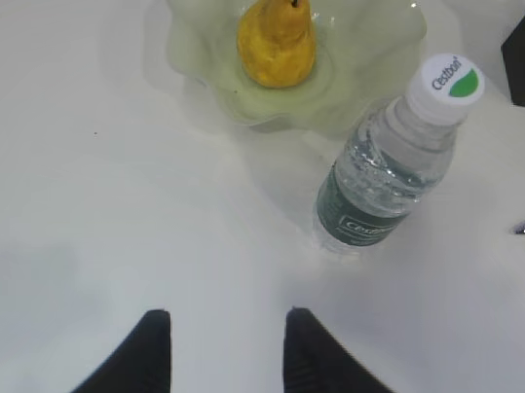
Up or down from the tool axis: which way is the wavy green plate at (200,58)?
Up
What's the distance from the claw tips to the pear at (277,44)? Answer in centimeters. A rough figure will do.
32cm
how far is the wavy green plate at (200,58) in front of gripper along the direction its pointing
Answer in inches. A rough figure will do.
13in
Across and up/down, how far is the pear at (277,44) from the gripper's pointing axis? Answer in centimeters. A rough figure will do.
4cm to the right, 6cm up
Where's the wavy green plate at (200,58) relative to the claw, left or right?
Left
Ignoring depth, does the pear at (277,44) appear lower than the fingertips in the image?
No
